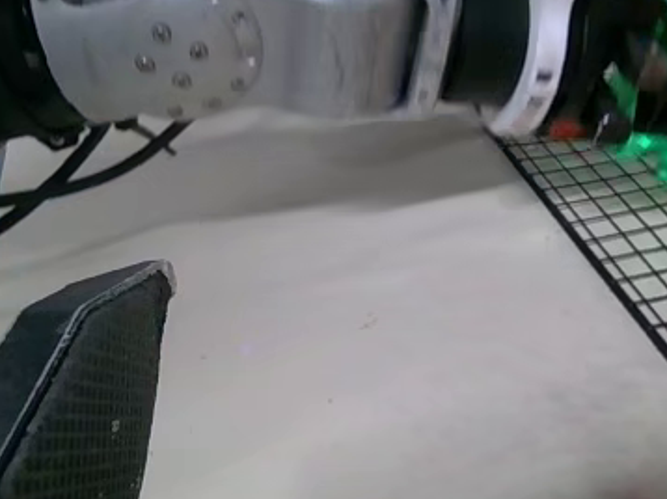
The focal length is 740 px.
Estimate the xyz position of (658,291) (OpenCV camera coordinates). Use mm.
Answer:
(118, 15, 262)

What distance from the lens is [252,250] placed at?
29.9cm

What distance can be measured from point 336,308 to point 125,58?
0.111 m

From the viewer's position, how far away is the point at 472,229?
29.8cm

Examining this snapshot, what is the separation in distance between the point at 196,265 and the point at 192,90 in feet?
0.290

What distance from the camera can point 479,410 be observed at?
228mm

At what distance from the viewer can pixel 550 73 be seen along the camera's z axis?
22.5cm

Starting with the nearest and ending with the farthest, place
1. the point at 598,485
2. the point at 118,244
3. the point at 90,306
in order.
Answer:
the point at 90,306 → the point at 598,485 → the point at 118,244

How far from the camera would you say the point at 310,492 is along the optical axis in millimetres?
210

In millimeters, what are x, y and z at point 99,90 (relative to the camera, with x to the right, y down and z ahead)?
(-71, -49, 228)

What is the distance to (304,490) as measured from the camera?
0.691 ft

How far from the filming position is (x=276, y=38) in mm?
217

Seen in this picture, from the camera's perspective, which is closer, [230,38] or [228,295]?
[230,38]

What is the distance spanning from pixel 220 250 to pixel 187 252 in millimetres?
14

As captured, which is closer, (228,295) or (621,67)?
(621,67)

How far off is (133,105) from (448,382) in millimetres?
133

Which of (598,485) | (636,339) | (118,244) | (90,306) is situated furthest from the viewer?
(118,244)

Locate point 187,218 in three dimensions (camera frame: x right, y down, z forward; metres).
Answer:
(-0.062, -0.013, 0.319)

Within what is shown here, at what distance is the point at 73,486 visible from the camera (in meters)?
0.070

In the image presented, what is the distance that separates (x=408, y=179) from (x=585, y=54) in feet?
0.368

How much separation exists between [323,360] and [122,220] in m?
0.124

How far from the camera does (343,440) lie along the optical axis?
224mm
